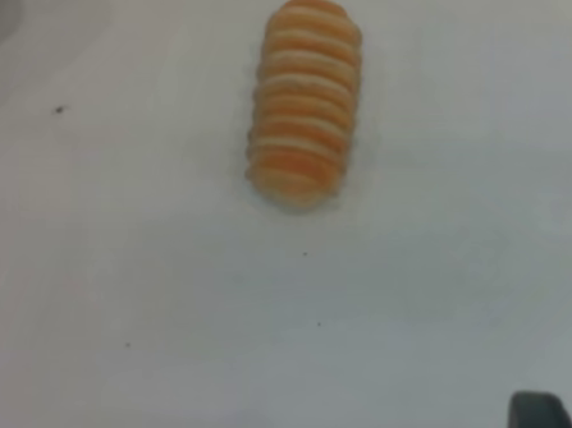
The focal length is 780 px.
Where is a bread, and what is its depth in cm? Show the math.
Location: (306, 93)
Endpoints: (255, 95), (354, 109)
Size in pixels = sqrt((354 - 255)^2 + (109 - 95)^2) = 100 px
Actual size: about 6.0 cm
Distance from the camera = focal length * actual size / size in pixels = 780 * 6.0 / 100 = 46.8 cm
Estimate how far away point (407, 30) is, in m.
0.54
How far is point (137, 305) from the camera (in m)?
0.45
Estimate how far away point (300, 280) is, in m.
0.46
